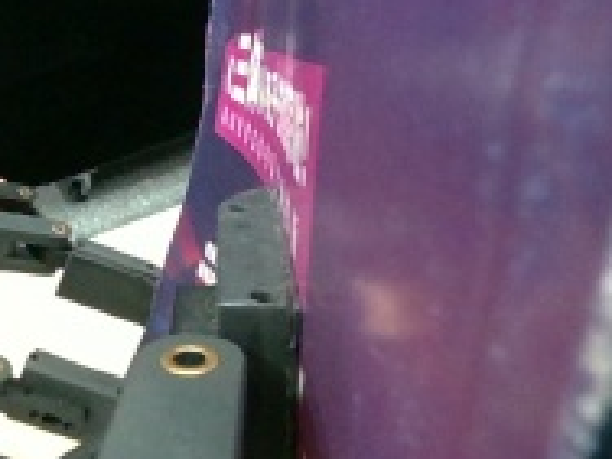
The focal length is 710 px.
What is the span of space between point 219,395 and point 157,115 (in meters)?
1.48

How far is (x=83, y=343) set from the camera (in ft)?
1.23

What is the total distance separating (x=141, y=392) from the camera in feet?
0.24

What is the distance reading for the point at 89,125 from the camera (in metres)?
1.41

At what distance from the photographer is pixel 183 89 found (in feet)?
4.92

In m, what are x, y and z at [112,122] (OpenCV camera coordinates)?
(-0.405, -0.224, 1.436)

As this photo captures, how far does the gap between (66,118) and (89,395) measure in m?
1.26

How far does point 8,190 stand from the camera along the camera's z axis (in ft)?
0.83

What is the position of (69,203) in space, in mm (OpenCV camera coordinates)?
(-554, -61, 1612)

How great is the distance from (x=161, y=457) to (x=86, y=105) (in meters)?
1.41

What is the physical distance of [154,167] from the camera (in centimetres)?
172.7

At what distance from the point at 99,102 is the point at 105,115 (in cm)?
3.6

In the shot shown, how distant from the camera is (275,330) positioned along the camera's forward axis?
8.9 centimetres

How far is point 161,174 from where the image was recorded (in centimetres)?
170.6

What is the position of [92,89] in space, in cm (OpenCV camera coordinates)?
(-42.7, -28.0, 136.9)

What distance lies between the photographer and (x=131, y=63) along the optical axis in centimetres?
138.8
